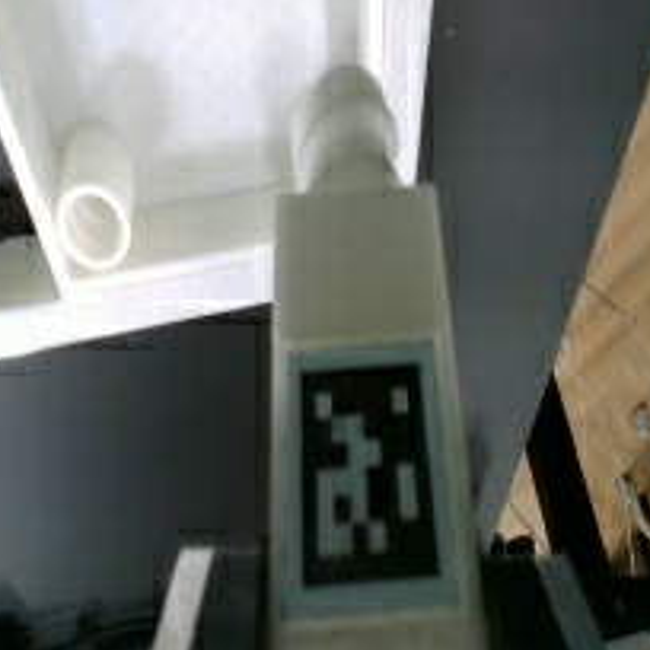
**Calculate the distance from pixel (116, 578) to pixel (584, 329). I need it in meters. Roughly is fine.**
1.7 m

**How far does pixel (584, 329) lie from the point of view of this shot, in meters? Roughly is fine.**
1.8 m

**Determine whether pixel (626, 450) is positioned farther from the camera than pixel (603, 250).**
Yep

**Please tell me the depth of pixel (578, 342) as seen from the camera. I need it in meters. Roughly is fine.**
1.8 m

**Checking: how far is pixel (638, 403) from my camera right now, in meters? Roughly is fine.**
2.1 m

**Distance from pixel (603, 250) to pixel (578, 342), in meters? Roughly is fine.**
0.3 m

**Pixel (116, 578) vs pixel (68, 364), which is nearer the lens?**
Pixel (68, 364)

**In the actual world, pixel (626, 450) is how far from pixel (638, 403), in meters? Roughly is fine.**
0.2 m

